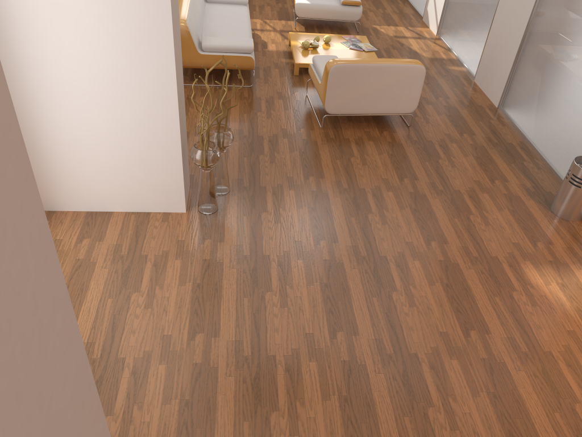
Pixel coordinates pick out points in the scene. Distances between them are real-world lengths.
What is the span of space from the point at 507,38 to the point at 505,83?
1.51 feet

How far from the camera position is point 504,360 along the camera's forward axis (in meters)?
2.85

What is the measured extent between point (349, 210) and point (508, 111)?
2.54 m

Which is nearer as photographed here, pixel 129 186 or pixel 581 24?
pixel 129 186

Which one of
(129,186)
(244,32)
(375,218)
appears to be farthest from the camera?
(244,32)

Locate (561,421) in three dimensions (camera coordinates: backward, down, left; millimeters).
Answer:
(-2577, 1036, -1385)

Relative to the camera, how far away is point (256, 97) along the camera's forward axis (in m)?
5.24

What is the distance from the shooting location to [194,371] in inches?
104

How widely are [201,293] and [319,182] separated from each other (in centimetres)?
149

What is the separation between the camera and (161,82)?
9.97ft

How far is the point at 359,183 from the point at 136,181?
1.76 meters

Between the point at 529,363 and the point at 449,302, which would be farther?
the point at 449,302

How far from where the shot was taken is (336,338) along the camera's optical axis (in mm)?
2884

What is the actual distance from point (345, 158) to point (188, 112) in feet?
5.29

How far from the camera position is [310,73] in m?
5.14

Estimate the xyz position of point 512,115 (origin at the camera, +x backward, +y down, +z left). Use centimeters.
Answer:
(-518, -106, -228)

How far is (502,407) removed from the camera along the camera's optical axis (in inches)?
103

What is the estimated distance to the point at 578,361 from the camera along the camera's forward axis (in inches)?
114

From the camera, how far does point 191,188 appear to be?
12.8 feet

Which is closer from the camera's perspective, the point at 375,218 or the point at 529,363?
the point at 529,363

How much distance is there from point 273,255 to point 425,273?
3.36ft

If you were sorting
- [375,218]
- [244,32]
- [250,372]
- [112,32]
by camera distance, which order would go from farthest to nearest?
[244,32], [375,218], [112,32], [250,372]

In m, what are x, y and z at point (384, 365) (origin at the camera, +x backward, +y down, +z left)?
(-2.76, 0.81, -0.51)
